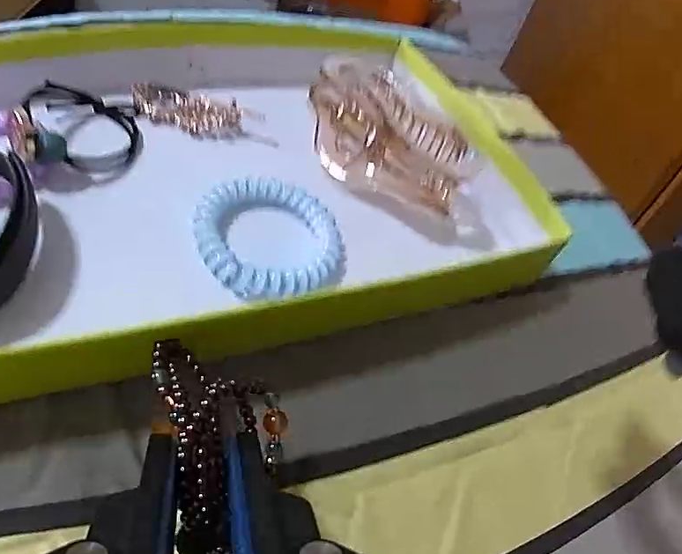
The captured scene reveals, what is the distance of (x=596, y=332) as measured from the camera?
24.2 centimetres

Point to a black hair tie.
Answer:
[90,131]

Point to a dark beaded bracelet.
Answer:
(200, 400)

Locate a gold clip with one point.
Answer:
[196, 109]

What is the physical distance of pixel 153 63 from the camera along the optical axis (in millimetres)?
225

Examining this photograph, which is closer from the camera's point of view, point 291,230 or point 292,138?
point 291,230

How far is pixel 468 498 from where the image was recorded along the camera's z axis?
0.165 meters

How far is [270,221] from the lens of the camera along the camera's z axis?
0.204 m

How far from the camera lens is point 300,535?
0.266 feet

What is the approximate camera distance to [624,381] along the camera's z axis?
229mm

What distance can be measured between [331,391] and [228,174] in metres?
0.097

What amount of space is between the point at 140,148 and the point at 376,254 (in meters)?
0.104

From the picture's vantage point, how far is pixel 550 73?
3.637 feet

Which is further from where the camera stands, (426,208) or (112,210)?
(426,208)

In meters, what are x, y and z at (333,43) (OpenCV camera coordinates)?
(0.001, -0.122, 0.268)

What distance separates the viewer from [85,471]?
126 mm

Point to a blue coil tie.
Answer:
(268,248)

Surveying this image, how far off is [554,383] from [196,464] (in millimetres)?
161

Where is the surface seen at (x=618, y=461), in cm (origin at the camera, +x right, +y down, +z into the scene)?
(12.2, 7.2, 20.0)

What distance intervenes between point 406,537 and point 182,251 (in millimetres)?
119

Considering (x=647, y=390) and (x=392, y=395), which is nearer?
(x=392, y=395)
